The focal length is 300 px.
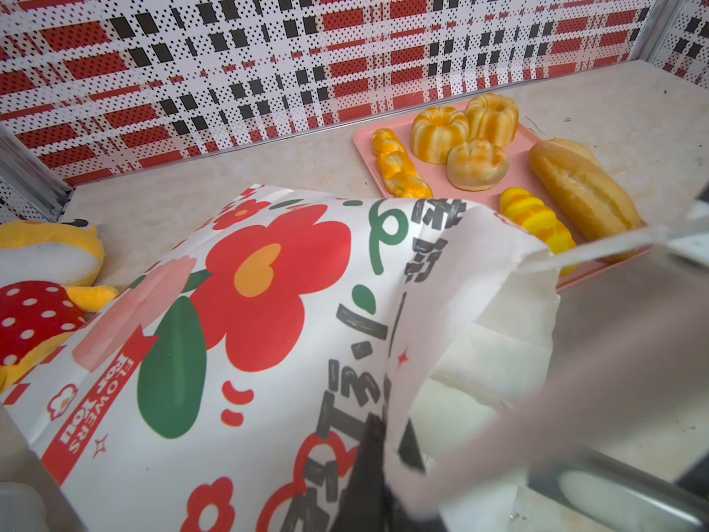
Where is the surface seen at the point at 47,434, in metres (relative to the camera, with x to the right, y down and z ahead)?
(-0.126, 0.065, 0.139)

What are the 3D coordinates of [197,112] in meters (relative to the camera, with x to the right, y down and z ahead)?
(-0.261, -0.242, 0.535)

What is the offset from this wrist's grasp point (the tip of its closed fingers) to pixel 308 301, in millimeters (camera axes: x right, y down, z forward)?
(-29, -36, 38)

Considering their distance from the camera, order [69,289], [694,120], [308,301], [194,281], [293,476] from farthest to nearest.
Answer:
[694,120] > [69,289] > [194,281] > [308,301] > [293,476]

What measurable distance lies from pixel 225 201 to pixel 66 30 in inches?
10.66

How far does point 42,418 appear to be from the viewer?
14.5cm

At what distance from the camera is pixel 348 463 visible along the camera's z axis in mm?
99

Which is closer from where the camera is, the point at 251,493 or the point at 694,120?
the point at 251,493

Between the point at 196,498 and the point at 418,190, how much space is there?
337 mm

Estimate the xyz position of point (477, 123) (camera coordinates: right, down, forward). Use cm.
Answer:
(18.9, -20.3, 43.3)

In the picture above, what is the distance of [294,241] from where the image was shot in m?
0.157

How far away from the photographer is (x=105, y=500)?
11.6 centimetres

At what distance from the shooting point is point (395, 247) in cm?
13.9

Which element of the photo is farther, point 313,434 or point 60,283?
point 60,283

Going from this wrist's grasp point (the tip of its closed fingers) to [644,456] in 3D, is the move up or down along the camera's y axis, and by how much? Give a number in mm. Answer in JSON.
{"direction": "down", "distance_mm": 86}

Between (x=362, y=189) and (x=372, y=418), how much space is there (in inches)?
14.65

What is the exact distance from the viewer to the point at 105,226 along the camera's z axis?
45.7 centimetres

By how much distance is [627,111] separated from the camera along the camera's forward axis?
0.470 m

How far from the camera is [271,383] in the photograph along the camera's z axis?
0.118 meters

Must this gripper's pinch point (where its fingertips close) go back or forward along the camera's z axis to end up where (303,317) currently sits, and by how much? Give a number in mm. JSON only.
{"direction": "forward", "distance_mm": 35}

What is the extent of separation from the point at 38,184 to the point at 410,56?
2.105ft

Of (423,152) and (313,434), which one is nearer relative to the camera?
(313,434)

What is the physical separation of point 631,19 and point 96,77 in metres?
0.988

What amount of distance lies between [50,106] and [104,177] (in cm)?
11.2

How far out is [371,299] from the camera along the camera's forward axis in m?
0.127

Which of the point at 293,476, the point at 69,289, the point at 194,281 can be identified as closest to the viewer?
the point at 293,476

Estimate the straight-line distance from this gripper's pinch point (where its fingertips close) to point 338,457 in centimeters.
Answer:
2.0
